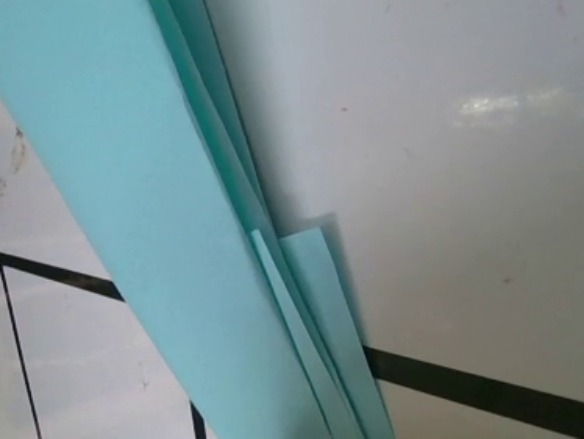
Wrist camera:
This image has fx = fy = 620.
<question>Can you measure pixel (155, 16) to the paper plane @ (111, 180) (millimetres)? A rough figure will do.</question>
<answer>30 mm</answer>
<question>Say which is nearer to the lens: the paper plane @ (111, 180) or pixel (416, 438).</question>
<answer>pixel (416, 438)</answer>
<question>Depth estimate for pixel (292, 366), please. Give it in millimetres. A rough figure will do.</question>
<answer>83 mm</answer>
<question>Quick sanity check: pixel (386, 2) more than 100 mm out from the camera?</question>
<answer>no</answer>
<question>What's the depth of pixel (42, 397) in this frame (millimetres)? A rough figure will do.</question>
<answer>179 mm</answer>
<question>So how far away from us is pixel (306, 200) in this picture (millimetres)? A rough figure will do.</question>
<answer>80 mm</answer>
<question>Q: distance between pixel (42, 397) and pixel (306, 200) (millimetres)? A rough figure will do.</question>
<answer>137 mm</answer>
